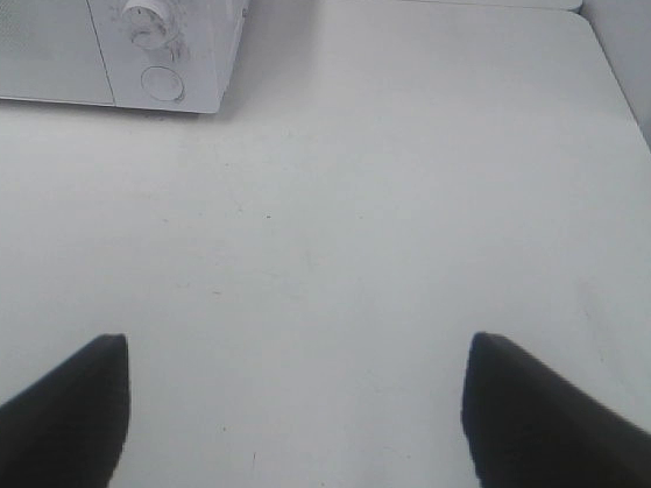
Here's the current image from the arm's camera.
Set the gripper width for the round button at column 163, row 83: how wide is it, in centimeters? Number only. 3.4
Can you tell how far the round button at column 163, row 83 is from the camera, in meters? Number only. 0.497
